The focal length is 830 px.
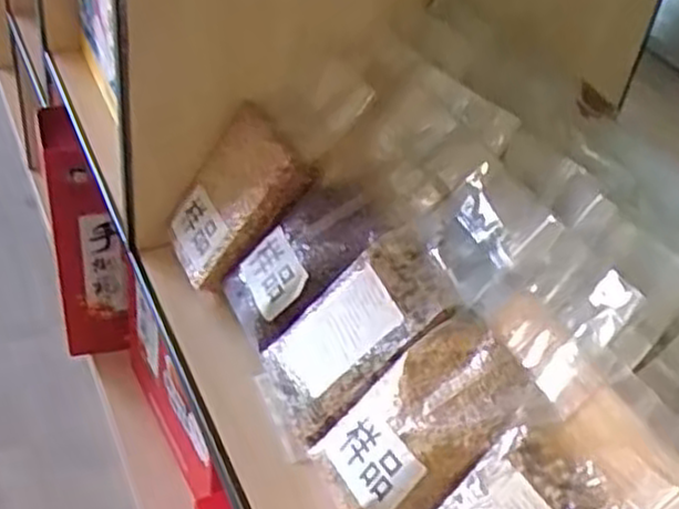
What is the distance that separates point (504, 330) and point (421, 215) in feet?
0.43

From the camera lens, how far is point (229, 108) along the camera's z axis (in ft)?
2.50

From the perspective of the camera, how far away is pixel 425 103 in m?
0.68

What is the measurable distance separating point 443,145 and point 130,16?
27.1 cm

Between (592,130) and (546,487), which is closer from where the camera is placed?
(546,487)

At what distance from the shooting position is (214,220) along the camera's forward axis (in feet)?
2.43

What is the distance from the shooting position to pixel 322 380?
61.0cm

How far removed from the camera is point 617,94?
923mm

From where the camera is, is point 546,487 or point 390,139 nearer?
point 546,487

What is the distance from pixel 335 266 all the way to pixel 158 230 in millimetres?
227

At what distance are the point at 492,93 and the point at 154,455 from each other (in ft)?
2.71

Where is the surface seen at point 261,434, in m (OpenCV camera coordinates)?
(-0.069, 0.159, 0.729)

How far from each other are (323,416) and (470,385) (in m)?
0.11

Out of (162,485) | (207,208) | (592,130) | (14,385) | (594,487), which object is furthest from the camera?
(14,385)

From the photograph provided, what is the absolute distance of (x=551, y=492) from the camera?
49.1cm

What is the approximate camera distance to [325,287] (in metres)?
0.66

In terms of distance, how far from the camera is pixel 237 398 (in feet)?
2.44

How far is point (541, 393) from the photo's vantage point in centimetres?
53.0

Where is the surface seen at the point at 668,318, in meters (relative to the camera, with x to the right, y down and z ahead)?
(0.205, 0.040, 0.526)

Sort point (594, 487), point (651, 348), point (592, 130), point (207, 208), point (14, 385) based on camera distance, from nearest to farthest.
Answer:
point (594, 487) < point (651, 348) < point (592, 130) < point (207, 208) < point (14, 385)

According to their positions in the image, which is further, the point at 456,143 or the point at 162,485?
the point at 162,485

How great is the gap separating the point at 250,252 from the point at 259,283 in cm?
4.0

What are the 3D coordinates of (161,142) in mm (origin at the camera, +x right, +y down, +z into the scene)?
(-164, -103, 758)
